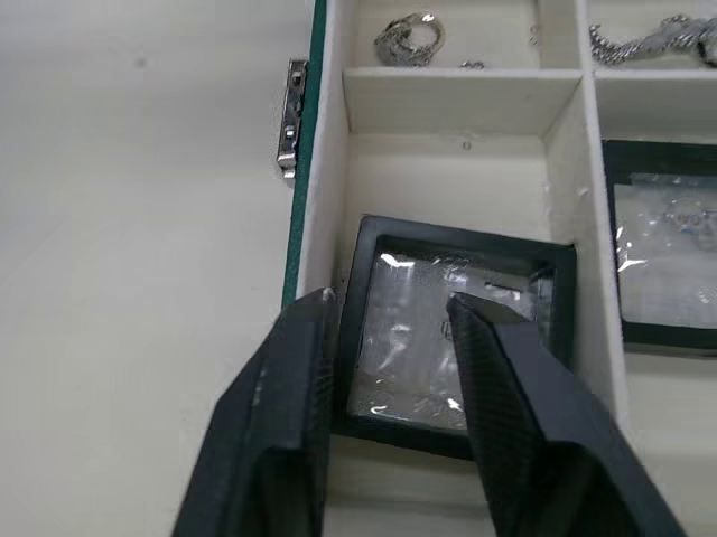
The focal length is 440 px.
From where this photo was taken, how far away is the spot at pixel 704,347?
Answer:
12.8 centimetres or so.
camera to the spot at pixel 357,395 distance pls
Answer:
That's 13.9 centimetres.
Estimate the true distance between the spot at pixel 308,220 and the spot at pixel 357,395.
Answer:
They're about 6.2 centimetres apart.
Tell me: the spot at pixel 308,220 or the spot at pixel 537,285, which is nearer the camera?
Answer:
The spot at pixel 308,220 is the nearer one.
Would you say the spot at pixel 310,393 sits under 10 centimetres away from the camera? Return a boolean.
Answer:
true
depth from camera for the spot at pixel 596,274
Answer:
The camera is 12.6 centimetres from the spot at pixel 596,274.
